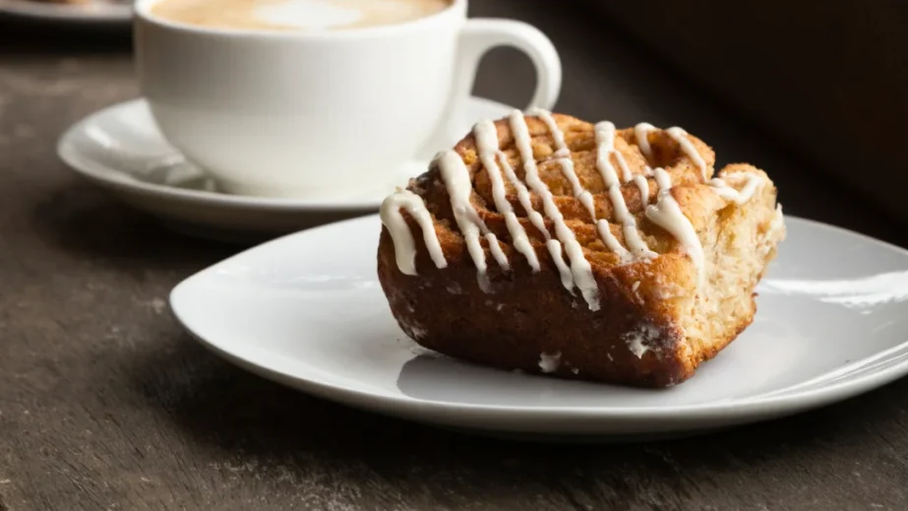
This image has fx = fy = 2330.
(1) Please estimate how far the white plate located at 762,373 lies from the white coffee cup located at 319,89. Give it in inches.
Solution: 7.4 inches.
(2) Which is more close to camera, the white plate located at 762,373 or the white coffee cup located at 319,89?
Solution: The white plate.
